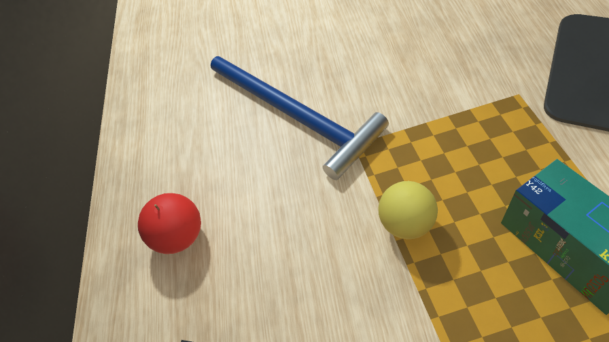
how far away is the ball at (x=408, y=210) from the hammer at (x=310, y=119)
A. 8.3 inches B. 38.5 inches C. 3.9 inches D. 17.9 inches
A.

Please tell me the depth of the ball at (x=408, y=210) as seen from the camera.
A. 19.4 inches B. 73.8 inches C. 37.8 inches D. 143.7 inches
A.

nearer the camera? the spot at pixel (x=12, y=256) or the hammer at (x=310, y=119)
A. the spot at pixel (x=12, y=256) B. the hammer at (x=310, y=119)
A.

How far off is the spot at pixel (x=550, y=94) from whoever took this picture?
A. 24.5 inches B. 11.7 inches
A.

